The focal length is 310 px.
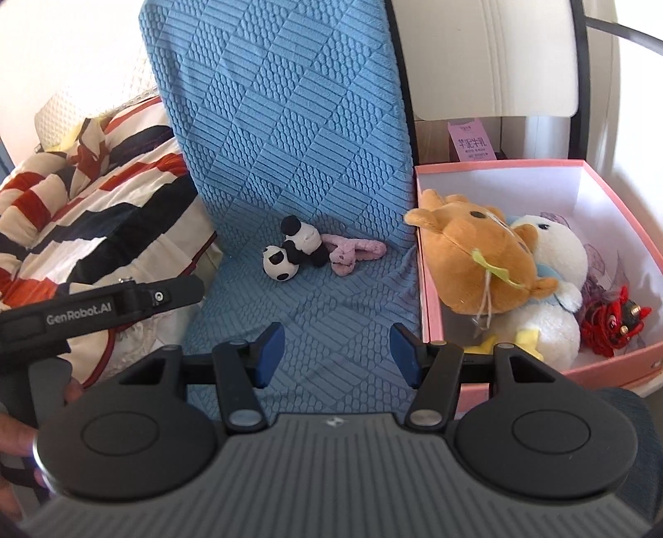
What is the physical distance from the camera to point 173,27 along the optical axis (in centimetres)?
28.7

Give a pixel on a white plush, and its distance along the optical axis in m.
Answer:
[550, 264], 0.260 m

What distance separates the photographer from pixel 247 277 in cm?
50.2

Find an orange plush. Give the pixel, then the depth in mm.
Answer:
(472, 264), 200 mm

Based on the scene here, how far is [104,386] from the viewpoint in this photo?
2.23 inches

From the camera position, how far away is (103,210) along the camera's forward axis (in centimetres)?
44.2

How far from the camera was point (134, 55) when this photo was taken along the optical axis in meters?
0.77

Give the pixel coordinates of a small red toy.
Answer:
(609, 323)

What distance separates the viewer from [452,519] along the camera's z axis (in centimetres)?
3.2

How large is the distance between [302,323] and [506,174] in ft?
1.16

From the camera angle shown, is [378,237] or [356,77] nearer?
[356,77]

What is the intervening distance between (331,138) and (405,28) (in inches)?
7.37

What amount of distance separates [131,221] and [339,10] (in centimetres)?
42.7

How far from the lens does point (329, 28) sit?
0.28 meters

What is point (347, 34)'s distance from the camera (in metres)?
0.28

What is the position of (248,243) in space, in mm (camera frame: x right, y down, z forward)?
(-153, -40, 496)

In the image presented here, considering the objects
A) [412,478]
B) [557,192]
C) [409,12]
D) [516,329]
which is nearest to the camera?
[412,478]

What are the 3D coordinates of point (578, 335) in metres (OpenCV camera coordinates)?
(0.216, 0.062, 0.213)

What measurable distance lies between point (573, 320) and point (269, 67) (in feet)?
1.42

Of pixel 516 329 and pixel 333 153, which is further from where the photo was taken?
pixel 333 153
